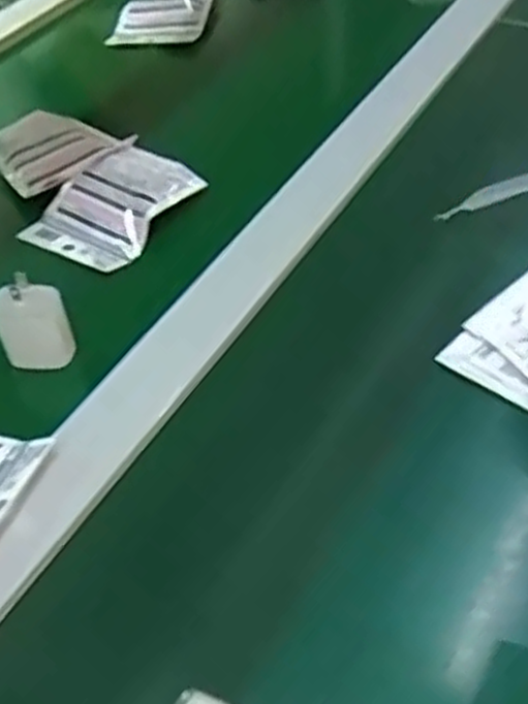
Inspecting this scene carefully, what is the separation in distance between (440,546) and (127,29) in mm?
626

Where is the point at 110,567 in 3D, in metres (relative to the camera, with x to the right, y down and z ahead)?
(-0.135, 0.189, 0.692)

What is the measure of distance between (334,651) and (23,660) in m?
0.261

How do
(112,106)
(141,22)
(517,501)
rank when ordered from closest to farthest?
1. (517,501)
2. (141,22)
3. (112,106)

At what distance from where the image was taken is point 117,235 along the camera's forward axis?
0.625m

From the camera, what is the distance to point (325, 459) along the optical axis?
0.711 m

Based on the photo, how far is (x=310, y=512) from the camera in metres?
0.710

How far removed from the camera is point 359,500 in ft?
2.310

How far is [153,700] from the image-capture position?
65.7 centimetres

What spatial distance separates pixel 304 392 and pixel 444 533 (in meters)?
0.172

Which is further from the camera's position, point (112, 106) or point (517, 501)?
point (112, 106)

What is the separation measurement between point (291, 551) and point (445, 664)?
0.161 meters

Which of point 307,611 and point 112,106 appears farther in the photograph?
point 112,106

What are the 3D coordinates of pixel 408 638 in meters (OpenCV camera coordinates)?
(0.124, 0.246, 0.672)

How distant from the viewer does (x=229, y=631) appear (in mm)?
687

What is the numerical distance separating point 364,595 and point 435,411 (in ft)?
0.564

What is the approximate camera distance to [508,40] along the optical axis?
2.819 ft

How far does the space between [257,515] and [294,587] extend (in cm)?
7.2

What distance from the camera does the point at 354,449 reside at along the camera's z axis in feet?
2.318

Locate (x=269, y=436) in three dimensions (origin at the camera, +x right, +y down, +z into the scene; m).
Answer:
(0.005, 0.076, 0.717)

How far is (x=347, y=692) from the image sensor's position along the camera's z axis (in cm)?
66.4

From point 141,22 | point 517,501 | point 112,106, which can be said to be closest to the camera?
point 517,501

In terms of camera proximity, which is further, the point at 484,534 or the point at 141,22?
the point at 141,22
